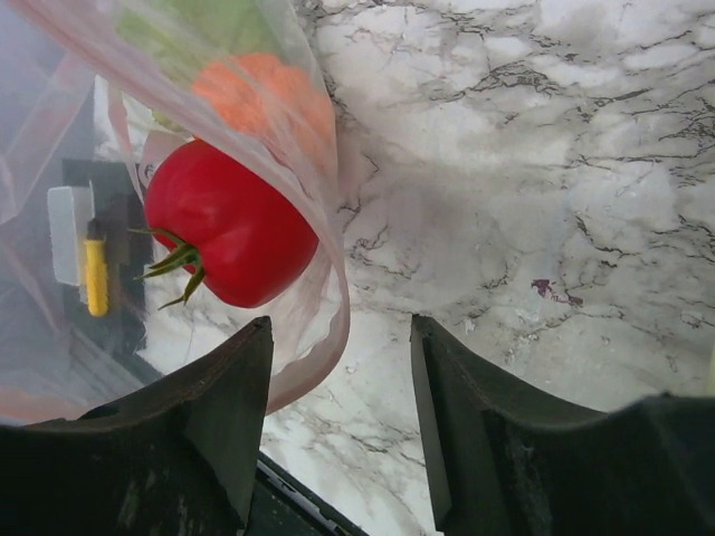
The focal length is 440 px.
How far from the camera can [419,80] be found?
24.7 centimetres

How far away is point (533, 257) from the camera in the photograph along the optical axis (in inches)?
8.67

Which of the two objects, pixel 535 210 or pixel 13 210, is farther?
pixel 13 210

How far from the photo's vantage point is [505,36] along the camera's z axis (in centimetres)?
21.6

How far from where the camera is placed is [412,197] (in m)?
0.26

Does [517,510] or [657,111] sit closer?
[517,510]

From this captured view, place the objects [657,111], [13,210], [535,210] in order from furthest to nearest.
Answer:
[13,210]
[535,210]
[657,111]

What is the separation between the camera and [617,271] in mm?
198

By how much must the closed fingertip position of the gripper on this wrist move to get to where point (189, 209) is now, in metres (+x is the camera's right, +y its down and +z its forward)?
(-0.063, -0.044, 0.026)

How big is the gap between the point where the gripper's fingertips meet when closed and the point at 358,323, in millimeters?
145

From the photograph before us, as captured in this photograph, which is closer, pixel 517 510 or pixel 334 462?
pixel 517 510

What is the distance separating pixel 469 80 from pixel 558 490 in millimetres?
222

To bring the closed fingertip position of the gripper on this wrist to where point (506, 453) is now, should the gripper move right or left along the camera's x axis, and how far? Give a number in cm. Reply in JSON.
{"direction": "right", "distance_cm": 2.5}

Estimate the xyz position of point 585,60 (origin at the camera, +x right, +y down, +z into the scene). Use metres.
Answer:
(0.102, -0.096, 0.196)

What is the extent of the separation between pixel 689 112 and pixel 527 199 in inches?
2.83

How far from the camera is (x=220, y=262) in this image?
17.7 cm

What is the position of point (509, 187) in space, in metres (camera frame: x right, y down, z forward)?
(0.076, -0.043, 0.223)

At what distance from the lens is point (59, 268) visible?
1.601 ft

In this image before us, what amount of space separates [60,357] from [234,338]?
609mm

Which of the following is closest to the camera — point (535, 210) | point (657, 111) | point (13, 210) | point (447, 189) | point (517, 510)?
point (517, 510)

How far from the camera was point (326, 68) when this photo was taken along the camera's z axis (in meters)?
0.29

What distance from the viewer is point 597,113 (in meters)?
0.20

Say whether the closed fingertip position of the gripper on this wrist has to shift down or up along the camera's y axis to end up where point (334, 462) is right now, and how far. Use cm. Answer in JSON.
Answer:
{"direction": "down", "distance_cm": 12.2}

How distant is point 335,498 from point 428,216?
222 millimetres

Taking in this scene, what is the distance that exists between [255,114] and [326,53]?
4.30 inches

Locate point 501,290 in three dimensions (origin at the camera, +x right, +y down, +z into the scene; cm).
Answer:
(7.4, 1.0, 23.2)
